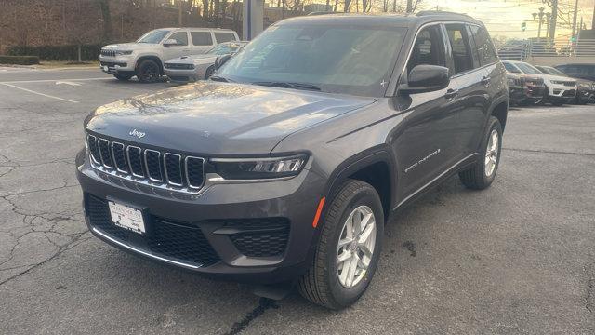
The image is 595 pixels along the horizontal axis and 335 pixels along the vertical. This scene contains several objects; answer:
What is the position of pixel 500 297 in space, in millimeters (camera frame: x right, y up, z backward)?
(1346, -860, -3365)

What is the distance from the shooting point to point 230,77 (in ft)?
13.9

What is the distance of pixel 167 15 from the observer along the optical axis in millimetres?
41969

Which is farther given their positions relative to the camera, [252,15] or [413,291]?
[252,15]

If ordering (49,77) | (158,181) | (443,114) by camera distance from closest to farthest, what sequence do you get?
(158,181) → (443,114) → (49,77)

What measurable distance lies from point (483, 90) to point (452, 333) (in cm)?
298

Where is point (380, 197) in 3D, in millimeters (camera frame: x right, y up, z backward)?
(584, -212, -3562)

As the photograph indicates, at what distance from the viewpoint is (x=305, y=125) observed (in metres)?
2.88

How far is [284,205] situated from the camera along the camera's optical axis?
260cm

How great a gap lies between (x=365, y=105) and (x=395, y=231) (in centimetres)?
154

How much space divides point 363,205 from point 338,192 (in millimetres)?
281

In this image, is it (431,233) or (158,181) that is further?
(431,233)

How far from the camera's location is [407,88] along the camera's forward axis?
3623mm

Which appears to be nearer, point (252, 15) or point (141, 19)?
point (252, 15)

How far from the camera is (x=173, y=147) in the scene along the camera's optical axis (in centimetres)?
269

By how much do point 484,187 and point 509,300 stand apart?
2.60 meters

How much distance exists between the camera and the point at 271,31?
4684mm

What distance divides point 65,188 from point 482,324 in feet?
14.5

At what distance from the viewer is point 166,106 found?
10.7 feet

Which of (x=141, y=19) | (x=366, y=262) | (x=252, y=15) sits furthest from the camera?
(x=141, y=19)

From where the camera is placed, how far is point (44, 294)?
3.30 meters

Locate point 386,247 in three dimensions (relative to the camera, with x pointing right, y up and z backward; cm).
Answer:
(72, -65, -411)

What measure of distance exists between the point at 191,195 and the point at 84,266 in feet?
5.06
